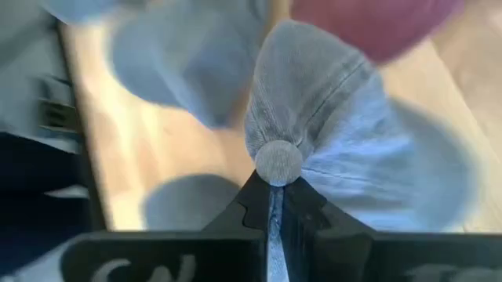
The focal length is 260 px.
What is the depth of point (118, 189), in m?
0.354
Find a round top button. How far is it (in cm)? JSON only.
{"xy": [278, 162], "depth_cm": 9.1}
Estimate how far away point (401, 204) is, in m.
0.230
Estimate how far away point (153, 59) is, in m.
0.329
